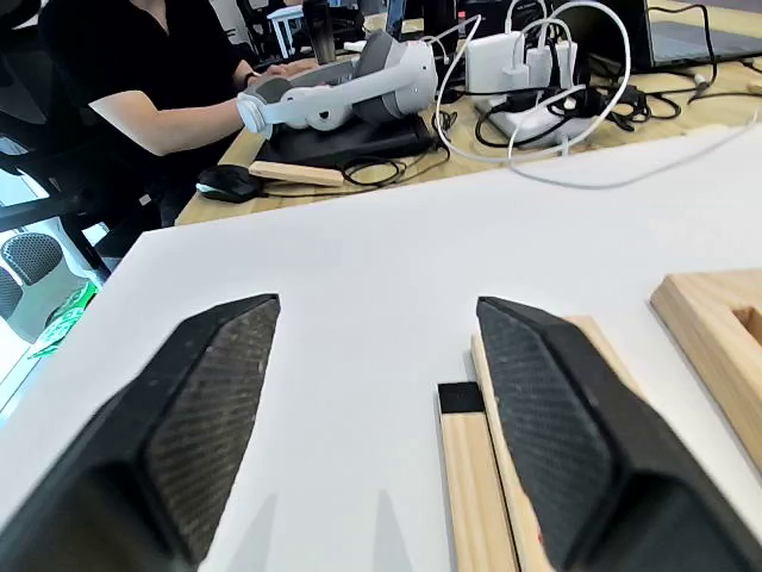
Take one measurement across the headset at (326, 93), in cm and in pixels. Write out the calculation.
Physical size ≈ 28.2 cm
Endpoints: (243, 119), (433, 60)
Size in pixels = sqrt((433 - 243)^2 + (119 - 60)^2) = 199 px
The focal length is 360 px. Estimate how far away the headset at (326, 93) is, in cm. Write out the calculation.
Distance = focal length * physical size / size in pixels = 360 * 28.2 / 199 = 51.0 cm
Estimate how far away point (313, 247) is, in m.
0.337
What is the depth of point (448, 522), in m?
0.167
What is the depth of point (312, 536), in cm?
17.3
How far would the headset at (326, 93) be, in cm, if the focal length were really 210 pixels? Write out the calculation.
Distance = focal length * physical size / size in pixels = 210 * 28.2 / 199 = 29.8 cm
